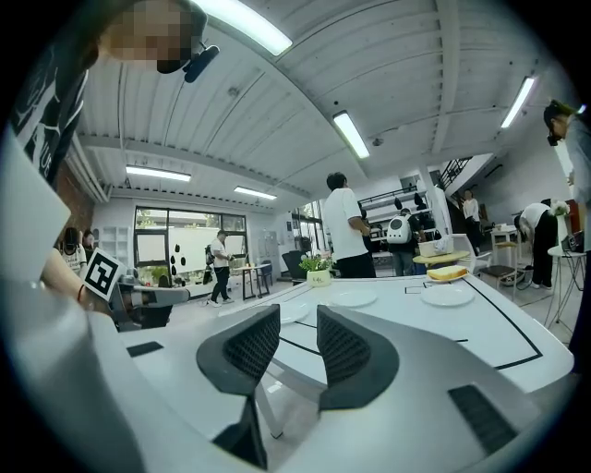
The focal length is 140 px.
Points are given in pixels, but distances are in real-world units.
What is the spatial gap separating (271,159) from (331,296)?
9.499 ft

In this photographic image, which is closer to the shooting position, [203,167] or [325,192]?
[203,167]

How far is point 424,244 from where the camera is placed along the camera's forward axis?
1196mm

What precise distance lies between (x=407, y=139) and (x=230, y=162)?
3.718 m

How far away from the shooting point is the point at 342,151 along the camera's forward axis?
2.570 m

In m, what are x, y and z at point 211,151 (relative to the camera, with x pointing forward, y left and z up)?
(2.037, 1.571, 1.564)

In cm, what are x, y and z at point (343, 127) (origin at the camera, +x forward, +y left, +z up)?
(156.6, -60.7, 151.6)

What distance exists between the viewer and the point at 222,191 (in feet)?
11.766

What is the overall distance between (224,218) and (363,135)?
456.7 centimetres

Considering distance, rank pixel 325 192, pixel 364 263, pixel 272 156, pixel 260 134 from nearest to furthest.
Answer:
pixel 364 263 → pixel 260 134 → pixel 272 156 → pixel 325 192

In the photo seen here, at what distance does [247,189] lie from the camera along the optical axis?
303.0 cm

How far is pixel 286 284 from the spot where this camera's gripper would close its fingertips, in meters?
4.497

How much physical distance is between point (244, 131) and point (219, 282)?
3070 mm

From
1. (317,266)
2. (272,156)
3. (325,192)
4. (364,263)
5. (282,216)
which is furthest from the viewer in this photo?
(282,216)

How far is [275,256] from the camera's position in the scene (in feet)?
16.545

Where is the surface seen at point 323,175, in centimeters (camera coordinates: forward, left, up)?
(354.5, -67.3, 168.8)

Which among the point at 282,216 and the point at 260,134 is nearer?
the point at 260,134

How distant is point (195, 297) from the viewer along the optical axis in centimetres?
312.3

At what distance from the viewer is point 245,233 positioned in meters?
4.916

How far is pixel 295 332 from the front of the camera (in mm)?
292

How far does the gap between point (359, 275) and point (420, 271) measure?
134.6 cm

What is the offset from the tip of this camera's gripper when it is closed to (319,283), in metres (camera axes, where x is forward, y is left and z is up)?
(0.551, -0.110, -0.166)

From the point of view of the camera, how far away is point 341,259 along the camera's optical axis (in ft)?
4.093

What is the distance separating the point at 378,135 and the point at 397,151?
0.919 meters

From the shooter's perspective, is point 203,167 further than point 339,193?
Yes

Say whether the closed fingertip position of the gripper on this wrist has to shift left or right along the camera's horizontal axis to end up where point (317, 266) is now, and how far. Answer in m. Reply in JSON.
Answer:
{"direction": "right", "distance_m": 0.102}

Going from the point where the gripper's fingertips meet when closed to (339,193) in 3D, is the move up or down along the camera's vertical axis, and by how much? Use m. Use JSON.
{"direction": "up", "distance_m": 0.469}
